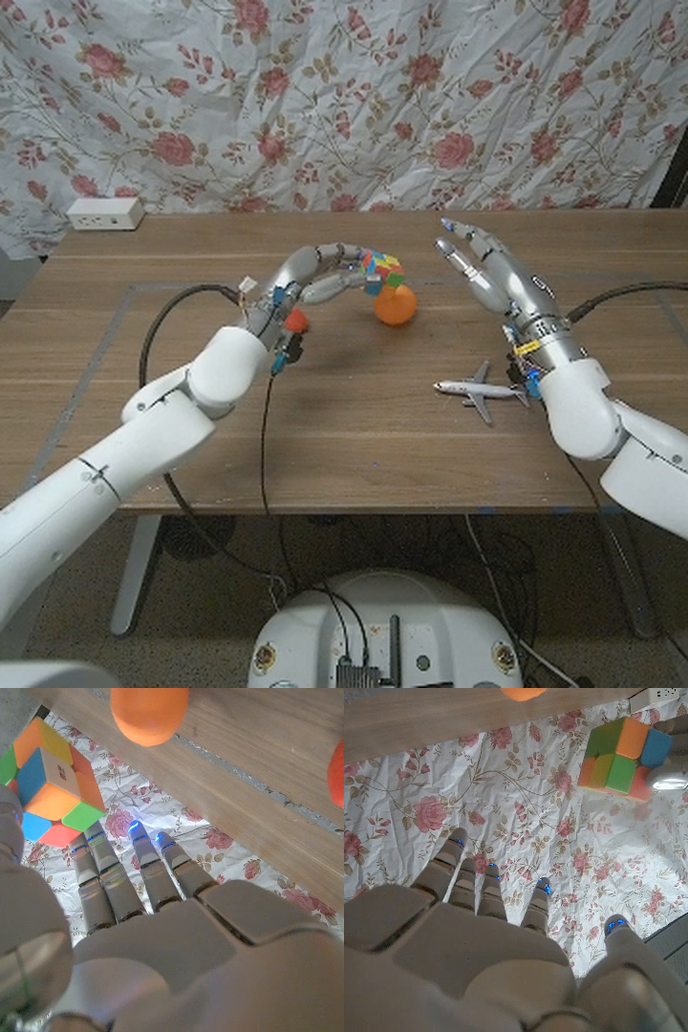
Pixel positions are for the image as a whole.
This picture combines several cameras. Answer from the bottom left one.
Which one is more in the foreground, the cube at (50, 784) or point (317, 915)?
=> The cube at (50, 784) is in front.
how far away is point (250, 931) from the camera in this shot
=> Maybe 6.7 cm.
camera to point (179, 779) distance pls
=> Around 45.6 cm.
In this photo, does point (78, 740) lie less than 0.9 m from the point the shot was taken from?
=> yes
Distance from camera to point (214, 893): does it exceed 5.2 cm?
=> yes
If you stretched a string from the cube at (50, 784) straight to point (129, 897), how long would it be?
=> Roughly 7.0 cm in a straight line.
